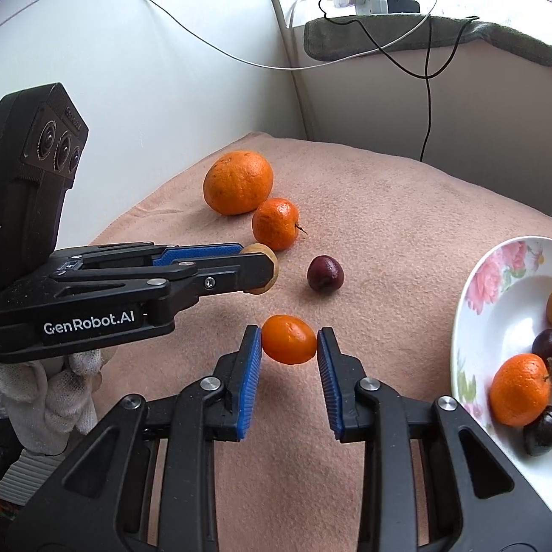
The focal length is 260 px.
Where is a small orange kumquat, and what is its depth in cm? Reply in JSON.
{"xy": [288, 339], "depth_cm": 11.6}
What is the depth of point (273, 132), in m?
0.453
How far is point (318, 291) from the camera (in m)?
0.170
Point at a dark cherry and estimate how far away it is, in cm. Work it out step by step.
Pixel: (325, 274)
Edge pixels: (319, 293), (331, 257)
Size in pixels = √((331 - 319)² + (293 - 257)²) = 38 px
Actual size ≈ 2.5 cm
Depth = focal length × actual size / size in pixels = 260 × 2.5 / 38 = 17.1 cm
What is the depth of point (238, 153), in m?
0.242
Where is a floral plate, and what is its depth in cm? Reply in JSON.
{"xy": [497, 306], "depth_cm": 11.5}
